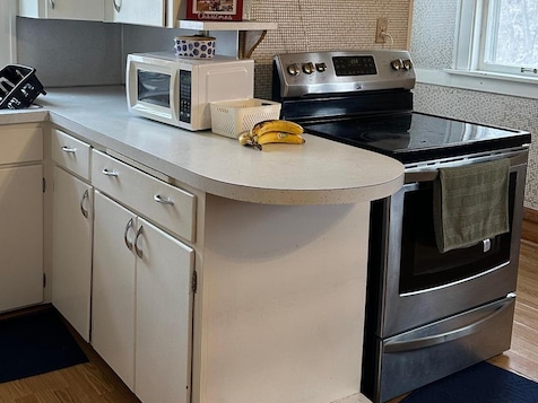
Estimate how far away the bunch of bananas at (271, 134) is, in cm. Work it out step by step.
Endpoints: (238, 138), (303, 131)
Actual size ≈ 20.7 cm
Size in pixels = √((303 − 238)² + (138 − 131)²) = 65 px
Focal length ≈ 670 px
Depth = focal length × actual size ÷ size in pixels = 670 × 20.7 ÷ 65 = 213.4 cm
